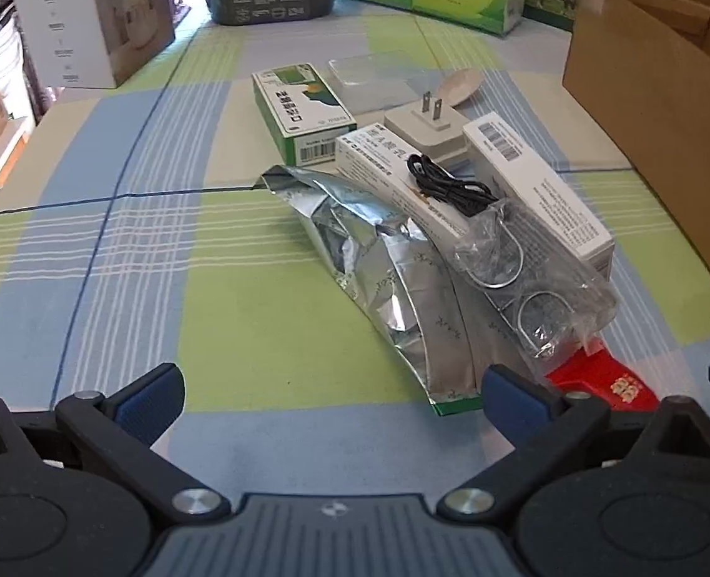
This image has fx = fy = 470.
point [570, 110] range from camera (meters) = 0.423
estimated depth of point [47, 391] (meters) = 0.223
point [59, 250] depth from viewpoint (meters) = 0.290
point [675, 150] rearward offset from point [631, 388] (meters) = 0.101
